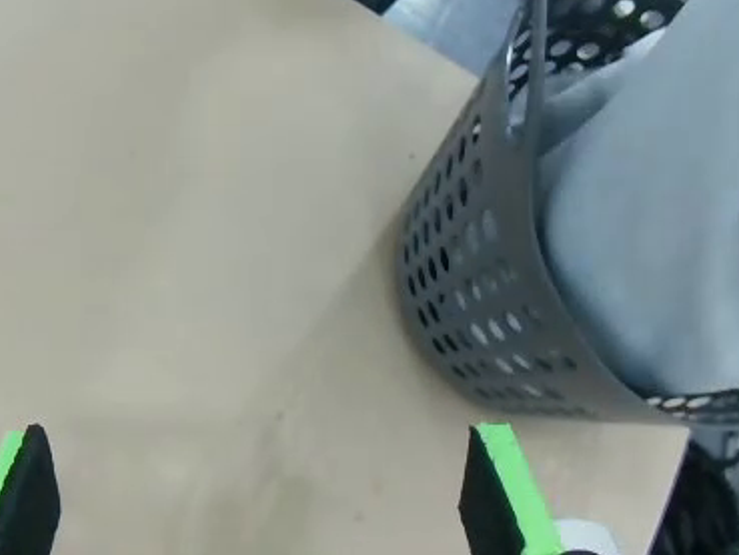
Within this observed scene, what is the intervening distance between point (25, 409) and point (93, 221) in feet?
0.408

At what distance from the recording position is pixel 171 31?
1.568 feet

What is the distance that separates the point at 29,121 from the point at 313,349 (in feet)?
0.780

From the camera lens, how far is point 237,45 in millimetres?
492

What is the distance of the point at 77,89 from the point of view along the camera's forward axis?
0.445 metres

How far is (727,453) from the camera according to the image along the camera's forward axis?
1623 mm

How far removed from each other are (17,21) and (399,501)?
416 mm

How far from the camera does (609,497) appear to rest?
501mm

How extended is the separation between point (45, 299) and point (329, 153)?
0.213 metres

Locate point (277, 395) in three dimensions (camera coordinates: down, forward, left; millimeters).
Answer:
(73, 441, 56)

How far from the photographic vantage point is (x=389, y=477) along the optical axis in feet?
1.483

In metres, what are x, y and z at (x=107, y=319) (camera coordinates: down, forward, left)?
(0.026, 0.417, 0.157)

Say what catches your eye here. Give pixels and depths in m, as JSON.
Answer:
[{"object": "basket", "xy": [485, 281], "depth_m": 0.341}]

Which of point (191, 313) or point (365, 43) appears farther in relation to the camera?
point (365, 43)

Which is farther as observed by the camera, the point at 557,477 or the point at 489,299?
the point at 557,477

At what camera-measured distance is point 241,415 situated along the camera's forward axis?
0.430 meters

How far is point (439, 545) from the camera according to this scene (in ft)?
1.483

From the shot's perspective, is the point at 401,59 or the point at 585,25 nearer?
the point at 585,25
